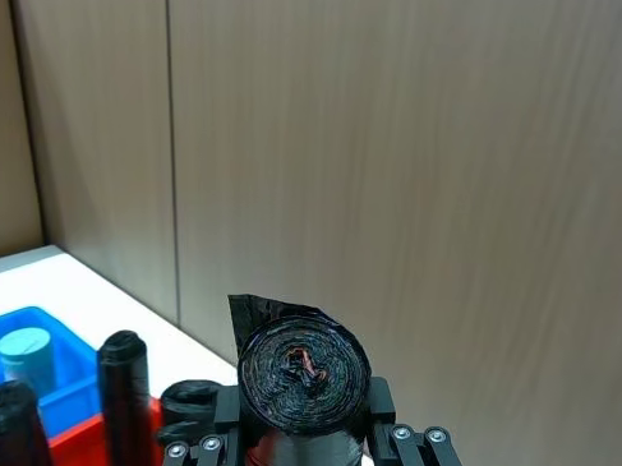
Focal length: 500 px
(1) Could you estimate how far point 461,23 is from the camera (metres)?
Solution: approximately 0.35 m
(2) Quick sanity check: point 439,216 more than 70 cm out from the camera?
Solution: no
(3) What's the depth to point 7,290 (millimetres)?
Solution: approximately 745 mm
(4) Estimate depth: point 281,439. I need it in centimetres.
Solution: approximately 14 cm
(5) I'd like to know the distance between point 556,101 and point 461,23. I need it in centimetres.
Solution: approximately 8 cm
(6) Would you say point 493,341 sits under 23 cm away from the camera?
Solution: no
